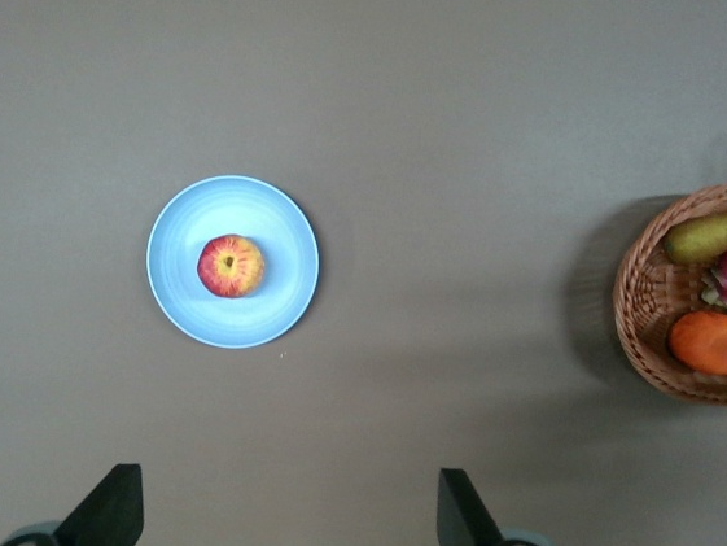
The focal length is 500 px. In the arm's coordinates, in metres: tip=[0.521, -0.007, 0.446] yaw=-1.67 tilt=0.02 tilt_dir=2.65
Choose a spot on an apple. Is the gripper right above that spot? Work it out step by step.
Apple: pixel (231, 266)
Spot straight below the gripper: (317, 319)
Gap right in the image ≈ -0.090 m
Gap up in the image ≈ 0.068 m
Image right, in the arm's axes = (cos(yaw), sin(yaw)) = (cos(-1.67), sin(-1.67)) = (-0.099, -0.995)
Image up, in the arm's axes = (-sin(yaw), cos(yaw)) = (0.995, -0.099)
Move = gap right × image right + gap up × image up = -0.090 × (-0.099, -0.995) + 0.068 × (0.995, -0.099) = (0.077, 0.083) m
New position = tip + move = (0.521, -0.007) + (0.077, 0.083) = (0.598, 0.076) m
Length of the move = √(0.077² + 0.083²) = 0.113 m
Lined up (within 0.02 m)? 0.113 ≥ 0.02, so no
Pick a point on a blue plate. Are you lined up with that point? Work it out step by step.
Blue plate: pixel (287, 296)
Spot straight below the gripper: (317, 319)
Gap right in the image ≈ -0.035 m
Gap up in the image ≈ 0.031 m
Image right, in the arm's axes = (cos(yaw), sin(yaw)) = (cos(-1.67), sin(-1.67)) = (-0.099, -0.995)
Image up, in the arm's axes = (-sin(yaw), cos(yaw)) = (0.995, -0.099)
Move = gap right × image right + gap up × image up = -0.035 × (-0.099, -0.995) + 0.031 × (0.995, -0.099) = (0.034, 0.032) m
New position = tip + move = (0.521, -0.007) + (0.034, 0.032) = (0.555, 0.025) m
Length of the move = √(0.034² + 0.032²) = 0.047 m
Lined up (within 0.02 m)? 0.047 ≥ 0.02, so no
